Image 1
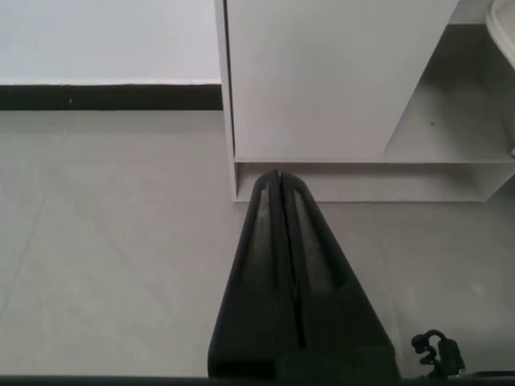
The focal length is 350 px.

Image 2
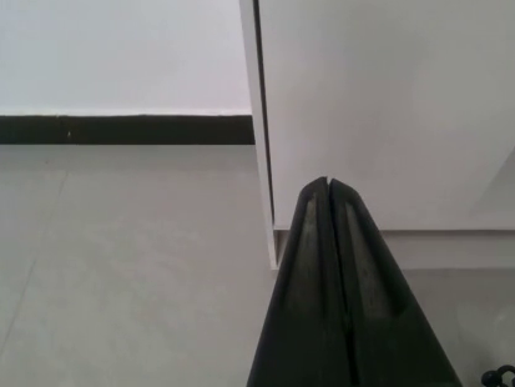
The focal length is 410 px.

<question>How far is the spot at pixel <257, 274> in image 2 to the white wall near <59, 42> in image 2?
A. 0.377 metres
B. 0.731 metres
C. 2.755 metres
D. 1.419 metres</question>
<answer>A. 0.377 metres</answer>
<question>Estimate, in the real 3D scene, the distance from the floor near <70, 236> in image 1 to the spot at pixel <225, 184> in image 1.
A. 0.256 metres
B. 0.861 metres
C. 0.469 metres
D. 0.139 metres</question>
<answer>A. 0.256 metres</answer>
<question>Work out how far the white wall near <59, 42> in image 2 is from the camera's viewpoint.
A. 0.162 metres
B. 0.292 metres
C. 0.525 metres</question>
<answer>C. 0.525 metres</answer>
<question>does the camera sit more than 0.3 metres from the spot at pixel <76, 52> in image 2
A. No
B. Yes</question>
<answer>B. Yes</answer>
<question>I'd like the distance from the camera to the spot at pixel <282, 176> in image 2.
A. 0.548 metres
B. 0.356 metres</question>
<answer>B. 0.356 metres</answer>
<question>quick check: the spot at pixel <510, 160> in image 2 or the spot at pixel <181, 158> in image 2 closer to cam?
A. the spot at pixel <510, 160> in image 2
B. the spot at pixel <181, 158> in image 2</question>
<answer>A. the spot at pixel <510, 160> in image 2</answer>
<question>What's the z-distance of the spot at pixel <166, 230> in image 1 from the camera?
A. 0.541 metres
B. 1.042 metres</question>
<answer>A. 0.541 metres</answer>
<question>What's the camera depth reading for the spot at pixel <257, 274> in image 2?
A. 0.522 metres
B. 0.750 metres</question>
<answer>A. 0.522 metres</answer>
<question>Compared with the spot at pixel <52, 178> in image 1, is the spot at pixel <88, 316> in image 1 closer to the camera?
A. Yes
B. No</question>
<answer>A. Yes</answer>
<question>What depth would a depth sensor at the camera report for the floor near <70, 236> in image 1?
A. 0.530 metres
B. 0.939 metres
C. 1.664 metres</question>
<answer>A. 0.530 metres</answer>
